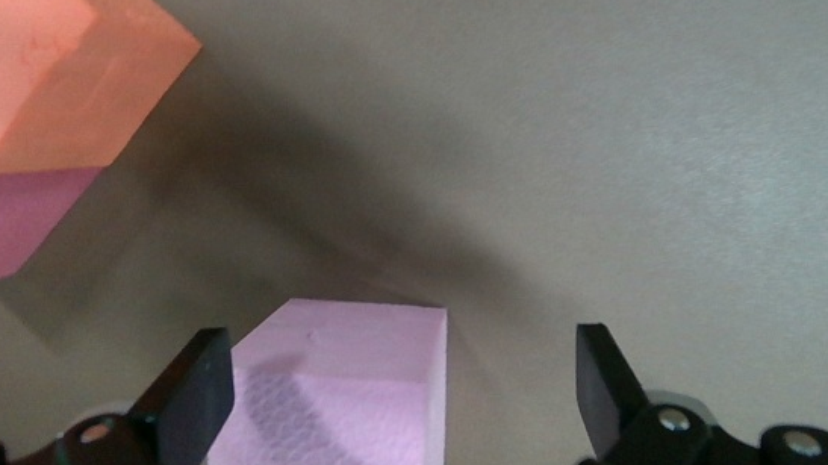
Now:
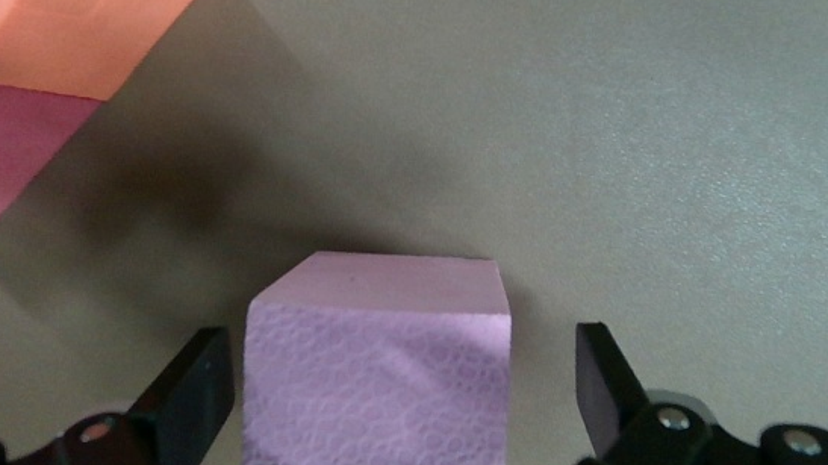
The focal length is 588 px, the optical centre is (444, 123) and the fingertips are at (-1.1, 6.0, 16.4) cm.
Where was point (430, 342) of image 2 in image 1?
[359, 404]
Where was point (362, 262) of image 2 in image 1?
[323, 313]
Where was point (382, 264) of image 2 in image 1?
[341, 315]
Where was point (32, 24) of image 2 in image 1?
[34, 124]
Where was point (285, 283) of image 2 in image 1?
[253, 340]
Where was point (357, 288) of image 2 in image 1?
[310, 347]
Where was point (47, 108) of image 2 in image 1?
[54, 181]
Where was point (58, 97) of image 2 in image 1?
[63, 172]
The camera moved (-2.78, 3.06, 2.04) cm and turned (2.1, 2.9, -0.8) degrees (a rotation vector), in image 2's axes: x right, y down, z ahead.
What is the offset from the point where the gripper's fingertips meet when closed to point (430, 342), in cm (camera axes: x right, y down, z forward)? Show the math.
Same point in image 1: (359, 404)
Lens distortion: small
With the camera's turn undone = (359, 404) rotated by (-2.1, -2.9, 0.8) degrees = (322, 432)
Shift in x = 322 - 430 = -108 px
Pixels from centre = 322 - 444 = -122 px
Depth = (focal length × move right - pixels from centre × move ahead) / shift = (588 × (-2.78) - (-122) × 2.04) / (-108) = (-1634.64 - (-248.88)) / (-108) = -1385.76 / (-108) = 12.8 cm
Right of the camera = (x - centre x) × depth / focal length = (430 - 444) × 12.8 / 588 = -0.3 cm
Down from the camera = (y - centre y) × depth / focal length = (342 - 123) × 12.8 / 588 = 4.8 cm
From the fingertips = (right, down, depth) - fingertips = (-0.3, 4.8, 12.8) - (-1.1, 6.0, 16.4) = (0.8, -1.2, -3.6) cm
Is that point where the fingertips would close? maybe
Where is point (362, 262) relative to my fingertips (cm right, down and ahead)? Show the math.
Same point in image 1: (323, 313)
Lens distortion: small
With the camera's turn undone = (323, 313) rotated by (-2.1, -2.9, 0.8) degrees = (287, 338)
Shift in y = 338 - 262 = 76 px
Pixels from centre = 338 - 123 = 215 px
Depth = (focal length × move down - pixels from centre × move ahead) / shift = (588 × 3.06 - 215 × 2.04) / 76 = (1799.28 - 438.6) / 76 = 1360.68 / 76 = 17.9 cm
Right of the camera = (x - centre x) × depth / focal length = (362 - 444) × 17.9 / 588 = -2.5 cm
Down from the camera = (y - centre y) × depth / focal length = (262 - 123) × 17.9 / 588 = 4.2 cm
From the fingertips = (right, down, depth) - fingertips = (-2.5, 4.2, 17.9) - (-1.1, 6.0, 16.4) = (-1.4, -1.8, 1.5) cm
Is that point where the fingertips would close? no
